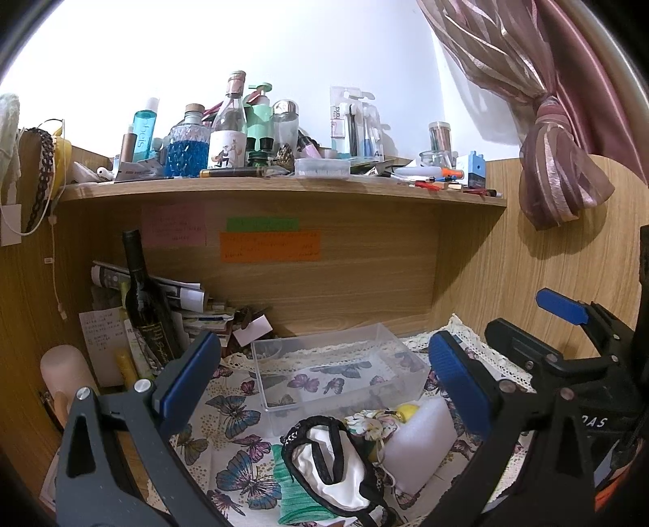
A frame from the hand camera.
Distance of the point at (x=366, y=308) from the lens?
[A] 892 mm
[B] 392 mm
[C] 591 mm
C
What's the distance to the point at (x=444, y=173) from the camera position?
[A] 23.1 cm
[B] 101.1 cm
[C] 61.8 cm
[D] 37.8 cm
D
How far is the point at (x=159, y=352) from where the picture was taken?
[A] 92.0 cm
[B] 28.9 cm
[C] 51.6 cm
B
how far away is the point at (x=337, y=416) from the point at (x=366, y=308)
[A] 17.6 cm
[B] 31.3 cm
B
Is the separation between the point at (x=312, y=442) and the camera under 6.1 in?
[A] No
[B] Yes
A
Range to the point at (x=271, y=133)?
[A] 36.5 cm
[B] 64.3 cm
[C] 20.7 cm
A
